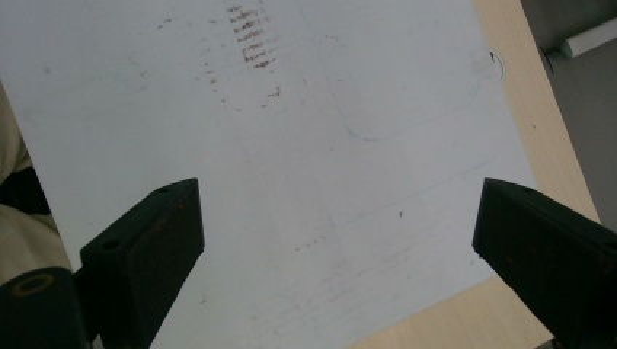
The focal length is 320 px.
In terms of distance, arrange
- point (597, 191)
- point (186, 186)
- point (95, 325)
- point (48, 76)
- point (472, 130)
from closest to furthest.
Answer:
point (95, 325) < point (186, 186) < point (48, 76) < point (472, 130) < point (597, 191)

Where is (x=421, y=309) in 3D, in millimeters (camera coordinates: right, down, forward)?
(129, 154, 360)

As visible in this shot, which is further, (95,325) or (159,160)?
(159,160)

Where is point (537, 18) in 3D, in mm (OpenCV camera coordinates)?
(893, -607, 1220)

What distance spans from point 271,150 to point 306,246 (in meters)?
0.109

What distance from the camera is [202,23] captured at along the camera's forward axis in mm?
329

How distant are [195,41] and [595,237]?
0.351 m

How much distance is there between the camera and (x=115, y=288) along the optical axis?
61 millimetres

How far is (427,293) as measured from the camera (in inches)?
14.23

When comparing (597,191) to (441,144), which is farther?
(597,191)

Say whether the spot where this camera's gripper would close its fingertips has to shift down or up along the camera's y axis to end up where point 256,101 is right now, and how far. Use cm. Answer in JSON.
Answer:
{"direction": "up", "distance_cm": 8.4}

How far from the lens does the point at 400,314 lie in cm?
35.5

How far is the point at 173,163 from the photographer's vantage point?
320 mm

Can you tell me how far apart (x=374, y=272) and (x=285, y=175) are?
146 mm

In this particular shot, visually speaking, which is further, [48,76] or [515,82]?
[515,82]

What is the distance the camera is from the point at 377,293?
13.82 inches

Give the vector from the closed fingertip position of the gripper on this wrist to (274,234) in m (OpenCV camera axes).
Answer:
(-0.044, 0.057, 0.221)

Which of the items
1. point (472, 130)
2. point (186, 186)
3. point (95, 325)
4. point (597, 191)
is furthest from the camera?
point (597, 191)

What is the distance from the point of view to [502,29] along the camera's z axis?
403 millimetres

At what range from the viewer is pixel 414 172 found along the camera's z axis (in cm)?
36.2

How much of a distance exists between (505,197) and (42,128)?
38.1 centimetres

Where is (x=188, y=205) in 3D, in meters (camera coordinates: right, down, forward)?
(-0.033, 0.009, 0.087)

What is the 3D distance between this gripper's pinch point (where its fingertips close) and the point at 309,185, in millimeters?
229

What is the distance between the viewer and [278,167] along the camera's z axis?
33.6 centimetres

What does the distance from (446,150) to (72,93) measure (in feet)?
1.317

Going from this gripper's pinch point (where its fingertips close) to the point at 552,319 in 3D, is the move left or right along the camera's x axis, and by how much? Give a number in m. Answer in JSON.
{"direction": "right", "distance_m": 0.047}

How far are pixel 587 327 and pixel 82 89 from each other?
1.275 feet
